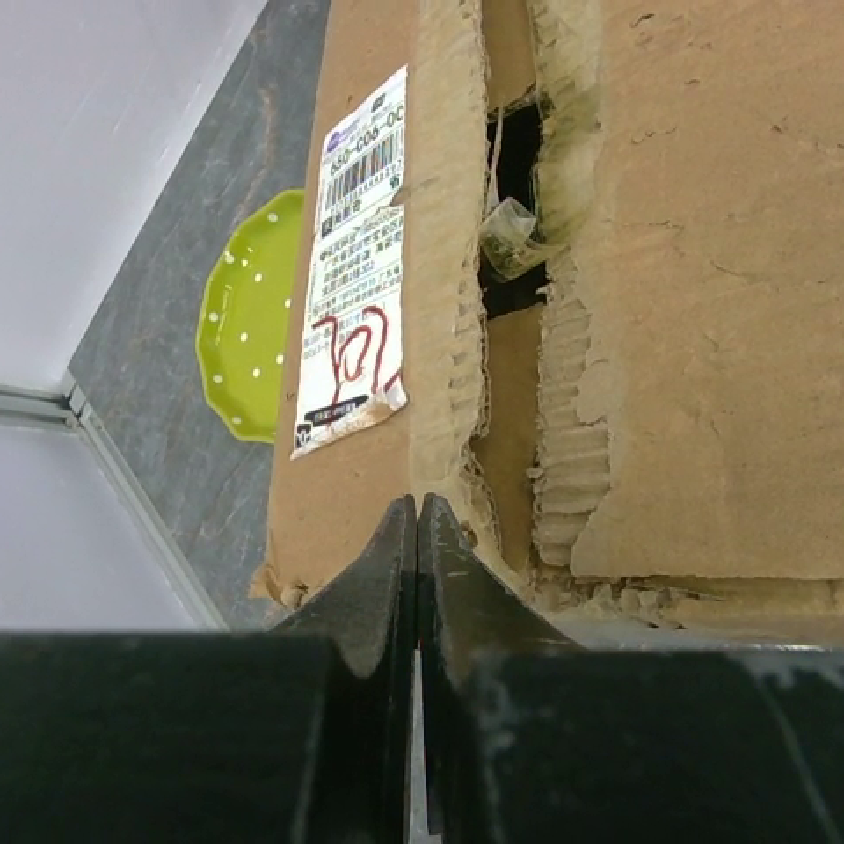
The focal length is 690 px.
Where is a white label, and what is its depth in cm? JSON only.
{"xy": [352, 391], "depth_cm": 19.8}
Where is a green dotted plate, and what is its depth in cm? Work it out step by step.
Location: (243, 324)
Endpoints: (230, 428), (257, 211)
Size in the image = √((257 − 230)² + (428 − 211)²) = 219 px
Actual size ≈ 17.1 cm
Depth = focal length × actual size ÷ size in the image = 690 × 17.1 ÷ 219 = 53.9 cm
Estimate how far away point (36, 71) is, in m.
0.556
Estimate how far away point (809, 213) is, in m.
0.151
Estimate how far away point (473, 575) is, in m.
0.098
